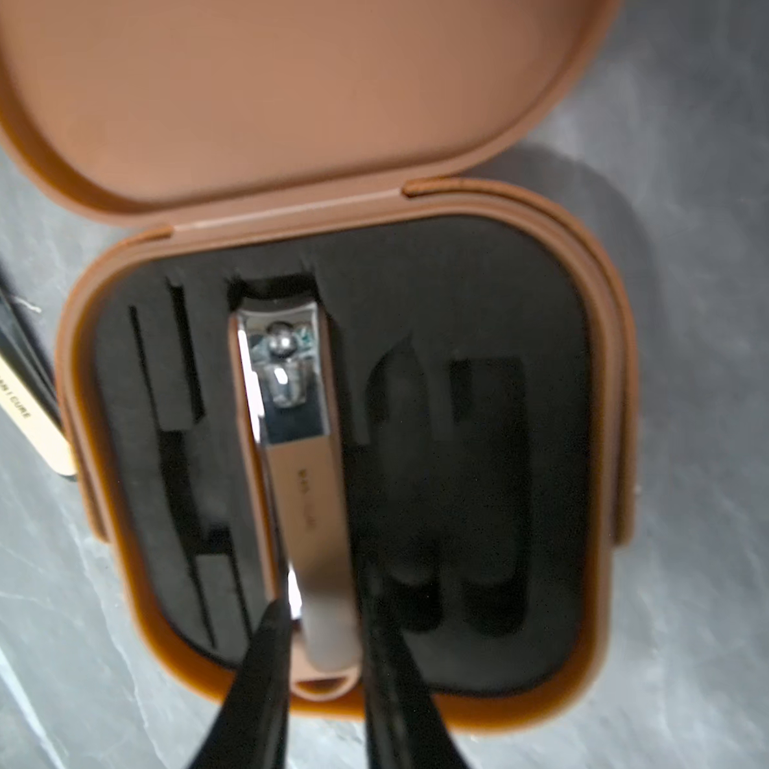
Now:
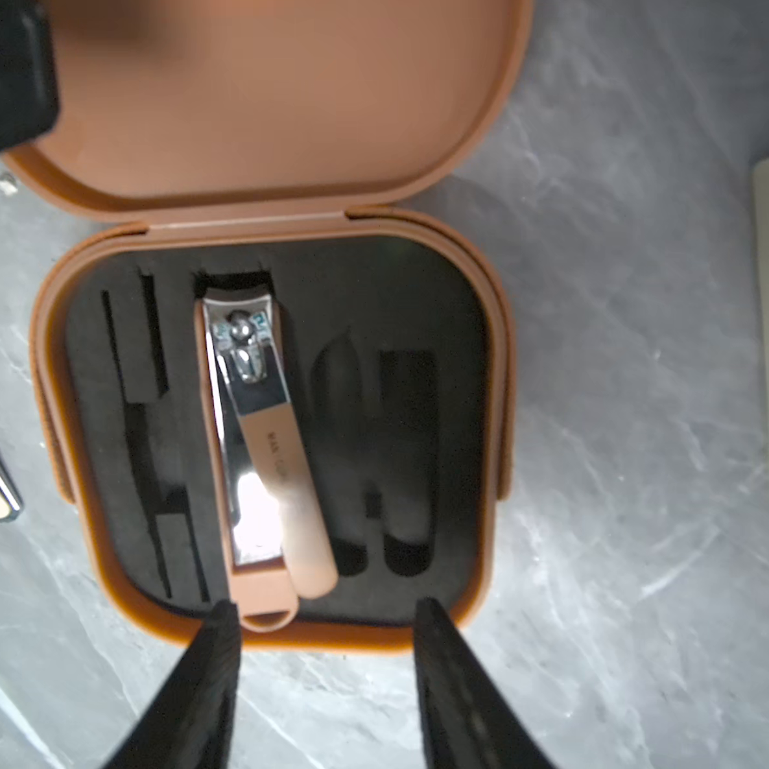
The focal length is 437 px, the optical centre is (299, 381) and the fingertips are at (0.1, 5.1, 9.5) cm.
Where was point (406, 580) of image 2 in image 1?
[493, 640]
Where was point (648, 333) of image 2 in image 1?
out of view
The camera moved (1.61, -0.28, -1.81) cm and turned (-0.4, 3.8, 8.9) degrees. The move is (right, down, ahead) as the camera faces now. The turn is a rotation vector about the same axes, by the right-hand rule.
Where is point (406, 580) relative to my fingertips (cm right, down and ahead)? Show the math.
In image 1: (493, 640)
Lens distortion: small
Corrected for the turn = (493, 640) rotated by (0.4, -3.8, -8.9) degrees = (494, 599)
Parallax in x = 494 − 406 = 88 px
Pixels from centre = 494 − 299 = 195 px
Depth = (focal length × move right − pixels from centre × move ahead) ÷ parallax = (437 × 1.61 − 195 × (-1.81)) ÷ 88 = (703.57 − (-352.95)) ÷ 88 = 1056.52 ÷ 88 = 12.0 cm
Right of the camera ≈ 2.9 cm
Down from the camera ≈ 5.1 cm
Offset = (right, down, depth) − fingertips = (2.9, 5.1, 12.0) − (0.1, 5.1, 9.5) = (2.8, 0.0, 2.5) cm
Between the fingers? no
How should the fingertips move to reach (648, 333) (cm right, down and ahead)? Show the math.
In image 1: out of view, so can't triangulate
Estimated depth ≈ 10.5 cm
Right of the camera = (x − centre x) × depth ÷ focal length = (648 − 299) × 10.5 ÷ 437 = 8.4 cm
Down from the camera = (y − centre y) × depth ÷ focal length = (333 − 381) × 10.5 ÷ 437 = -1.2 cm
Offset = (right, down, depth) − fingertips = (8.4, -1.2, 10.5) − (0.1, 5.1, 9.5) = (8.3, -6.3, 1.0) cm
Between the fingers? no
